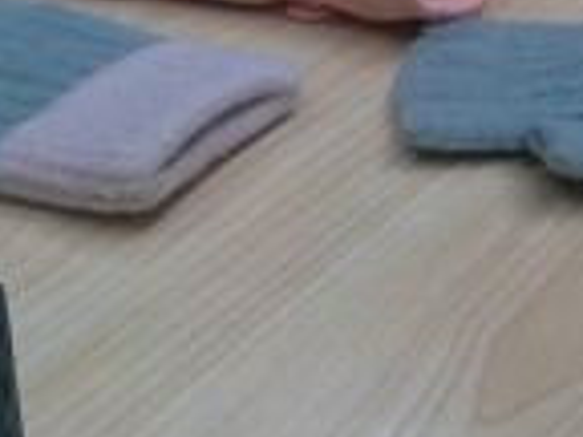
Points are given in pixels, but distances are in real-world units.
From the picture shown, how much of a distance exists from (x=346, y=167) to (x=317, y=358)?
76 millimetres

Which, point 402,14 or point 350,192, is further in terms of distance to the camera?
point 402,14

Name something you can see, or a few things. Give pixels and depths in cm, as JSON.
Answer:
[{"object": "pink cuff", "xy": [143, 123], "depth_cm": 24.1}]

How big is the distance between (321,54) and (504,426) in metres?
0.176

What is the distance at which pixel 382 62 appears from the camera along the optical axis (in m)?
0.300

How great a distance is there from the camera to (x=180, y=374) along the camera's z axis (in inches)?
7.22

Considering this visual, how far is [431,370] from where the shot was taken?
17.8cm

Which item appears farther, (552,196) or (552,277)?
(552,196)

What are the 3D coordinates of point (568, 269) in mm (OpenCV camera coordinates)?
(65, 12, 202)

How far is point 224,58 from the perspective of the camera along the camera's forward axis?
27.0 centimetres

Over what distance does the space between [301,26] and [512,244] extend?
0.490 feet

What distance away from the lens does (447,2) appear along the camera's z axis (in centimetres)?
30.2

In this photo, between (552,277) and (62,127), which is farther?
(62,127)

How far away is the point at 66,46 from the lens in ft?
0.987

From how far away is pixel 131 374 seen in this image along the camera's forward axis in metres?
0.185

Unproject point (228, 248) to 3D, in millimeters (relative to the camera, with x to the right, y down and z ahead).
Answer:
(-15, 8, 219)

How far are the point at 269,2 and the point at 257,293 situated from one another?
163 millimetres

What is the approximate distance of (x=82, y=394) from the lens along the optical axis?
18.1 cm
